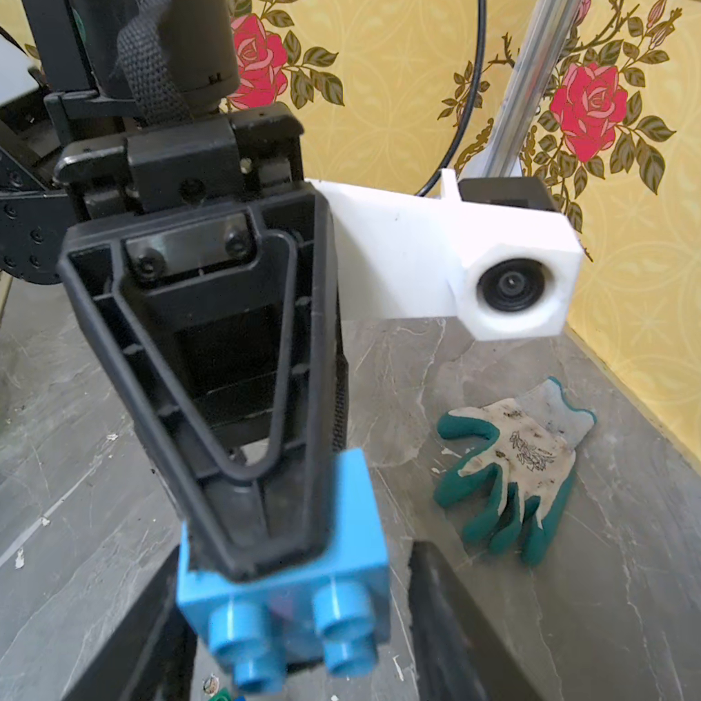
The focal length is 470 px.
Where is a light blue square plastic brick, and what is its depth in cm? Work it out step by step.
Position in the image: (284, 613)
Edge pixels: (178, 603), (387, 554)
Apparent span = √((387 - 178)² + (603 - 554)²) = 215 px
Actual span ≈ 3.4 cm
Depth = focal length × actual span / apparent span = 470 × 3.4 / 215 = 7.4 cm
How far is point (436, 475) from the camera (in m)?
0.454
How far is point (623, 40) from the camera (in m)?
0.572
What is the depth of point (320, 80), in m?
0.628
